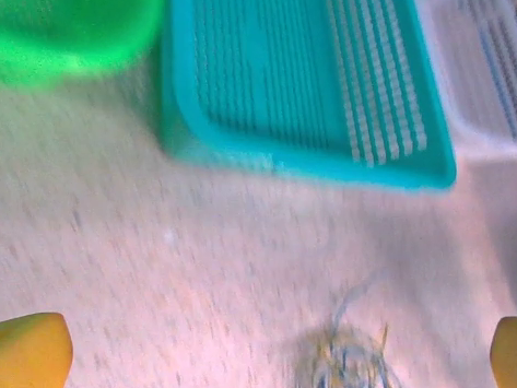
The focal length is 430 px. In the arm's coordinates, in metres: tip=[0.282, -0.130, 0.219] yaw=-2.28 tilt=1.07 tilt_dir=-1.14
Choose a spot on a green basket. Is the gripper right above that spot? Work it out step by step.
Green basket: pixel (34, 1)
Going straight down, the gripper lands at: (64, 365)
Gap right in the picture ≈ -0.072 m
Gap up in the picture ≈ 0.235 m
Picture right, in the arm's axes = (cos(yaw), sin(yaw)) = (cos(-2.28), sin(-2.28)) = (-0.651, -0.759)
Picture up, in the arm's axes = (-sin(yaw), cos(yaw)) = (0.759, -0.651)
Move = gap right × picture right + gap up × picture up = -0.072 × (-0.651, -0.759) + 0.235 × (0.759, -0.651) = (0.225, -0.098) m
New position = tip + move = (0.282, -0.130) + (0.225, -0.098) = (0.507, -0.228) m
Length of the move = √(0.225² + (-0.098)²) = 0.245 m
Lined up (within 0.02 m)? 0.245 ≥ 0.02, so no
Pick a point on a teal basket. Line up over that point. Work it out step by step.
Teal basket: pixel (298, 73)
Going straight down, the gripper lands at: (64, 365)
Gap right in the picture ≈ 0.168 m
Gap up in the picture ≈ 0.286 m
Picture right, in the arm's axes = (cos(yaw), sin(yaw)) = (cos(-2.28), sin(-2.28)) = (-0.651, -0.759)
Picture up, in the arm's axes = (-sin(yaw), cos(yaw)) = (0.759, -0.651)
Move = gap right × picture right + gap up × picture up = 0.168 × (-0.651, -0.759) + 0.286 × (0.759, -0.651) = (0.108, -0.314) m
New position = tip + move = (0.282, -0.130) + (0.108, -0.314) = (0.390, -0.444) m
Length of the move = √(0.108² + (-0.314)²) = 0.332 m
Lined up to begin with (within 0.02 m)? 0.332 ≥ 0.02, so no
